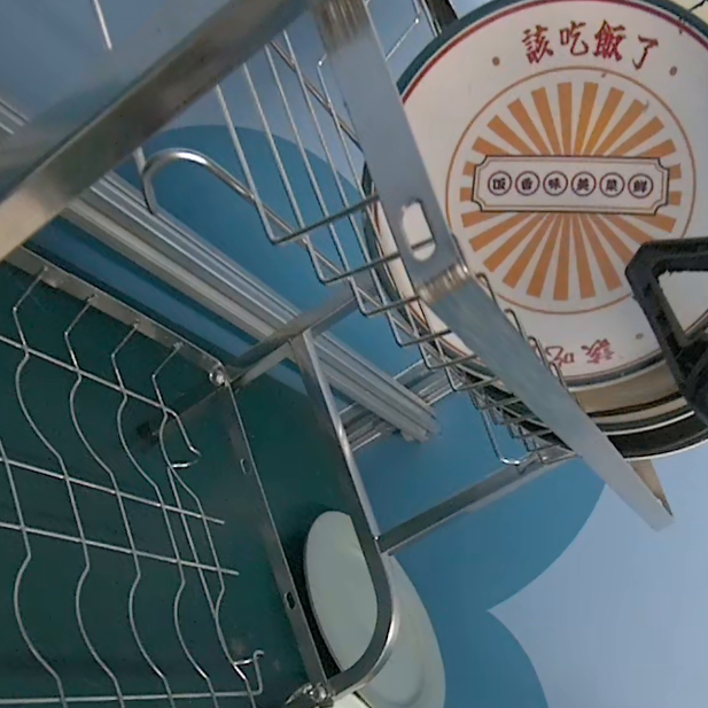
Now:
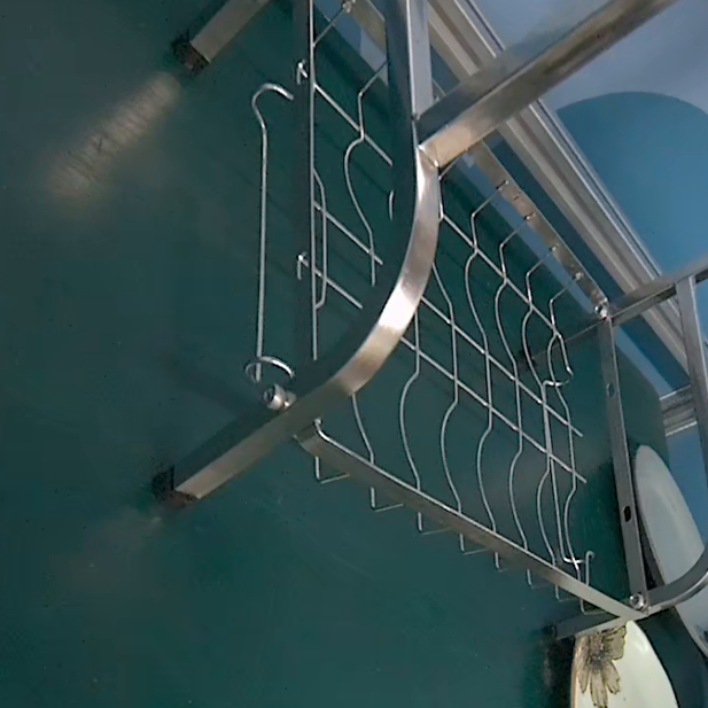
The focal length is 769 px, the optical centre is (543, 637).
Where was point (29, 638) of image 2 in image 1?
out of view
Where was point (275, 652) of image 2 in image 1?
out of view
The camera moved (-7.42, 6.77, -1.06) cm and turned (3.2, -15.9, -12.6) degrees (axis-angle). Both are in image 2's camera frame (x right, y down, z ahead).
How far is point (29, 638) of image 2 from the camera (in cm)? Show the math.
Match in image 1: out of view, so can't triangulate
Depth by eye ≈ 26.3 cm
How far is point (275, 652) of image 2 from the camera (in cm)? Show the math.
Match in image 1: out of view, so can't triangulate
Depth by eye ≈ 35.2 cm
